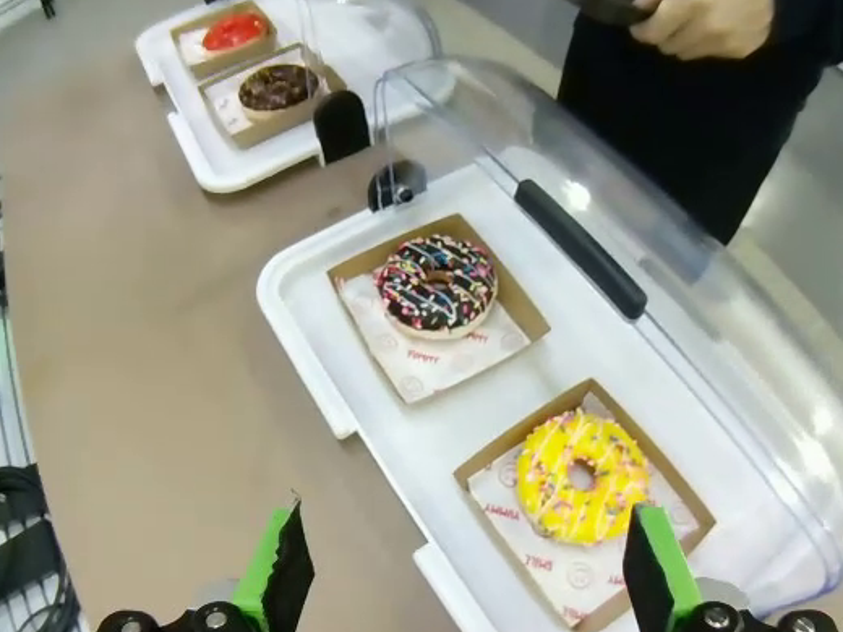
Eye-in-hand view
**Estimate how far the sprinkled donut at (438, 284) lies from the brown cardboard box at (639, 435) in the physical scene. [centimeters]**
I get 19.4 centimetres.

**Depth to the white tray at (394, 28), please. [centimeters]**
Close to 56.4 centimetres.

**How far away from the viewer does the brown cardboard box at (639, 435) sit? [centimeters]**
Approximately 40.8 centimetres.

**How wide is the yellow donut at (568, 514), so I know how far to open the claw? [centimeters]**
Looks like 9.0 centimetres.

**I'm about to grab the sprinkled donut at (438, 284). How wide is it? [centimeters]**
Looks like 9.5 centimetres.

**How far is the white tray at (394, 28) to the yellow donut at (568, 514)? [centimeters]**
Best guess: 51.7 centimetres.

